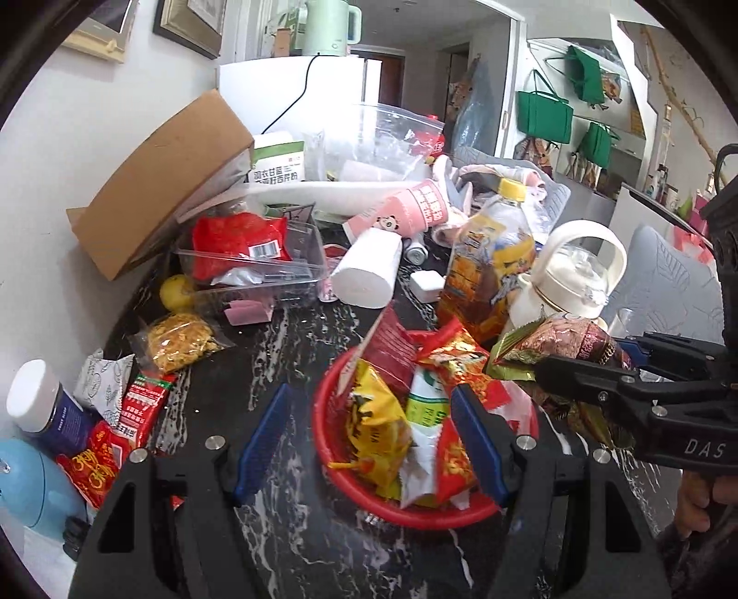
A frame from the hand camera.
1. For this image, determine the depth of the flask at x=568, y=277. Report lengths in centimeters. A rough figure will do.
20 centimeters
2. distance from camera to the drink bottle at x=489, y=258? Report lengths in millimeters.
256 millimeters
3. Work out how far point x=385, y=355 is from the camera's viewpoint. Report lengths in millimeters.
217 millimeters
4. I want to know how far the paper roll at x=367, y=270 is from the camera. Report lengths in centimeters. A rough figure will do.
35 centimeters
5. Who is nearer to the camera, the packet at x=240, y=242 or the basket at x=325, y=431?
the basket
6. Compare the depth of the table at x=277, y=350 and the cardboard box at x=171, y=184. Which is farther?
the table
